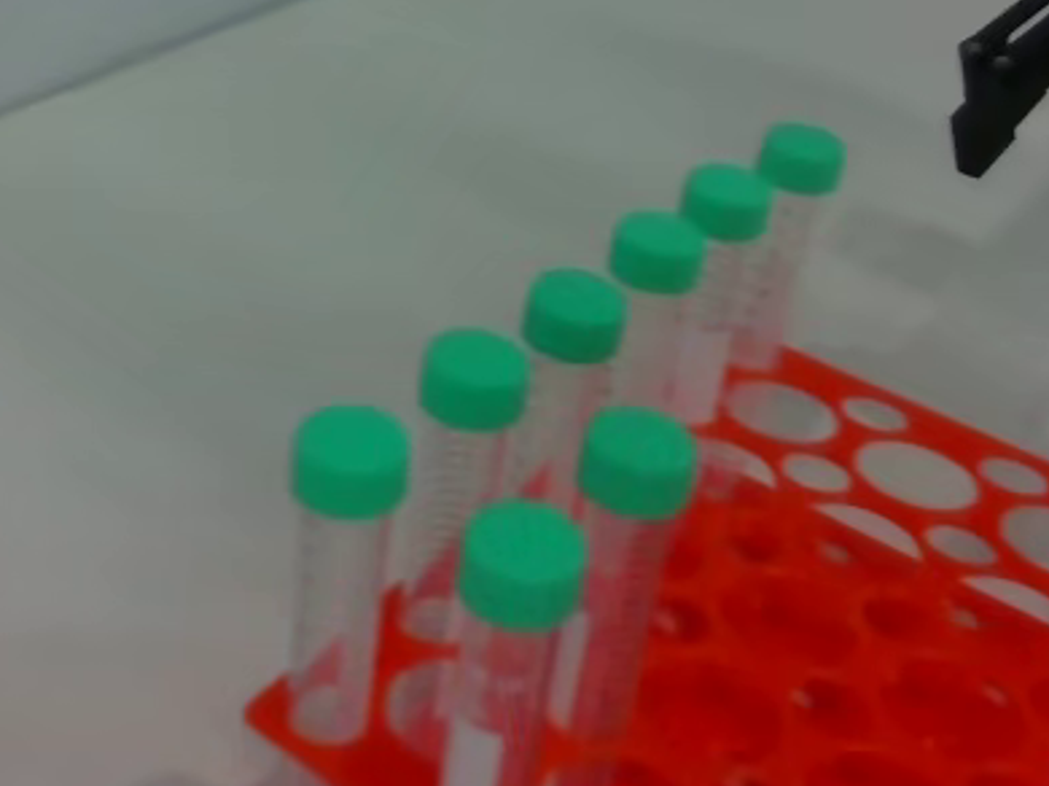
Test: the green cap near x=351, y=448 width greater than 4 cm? no
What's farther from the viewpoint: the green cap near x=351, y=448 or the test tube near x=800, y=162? the test tube
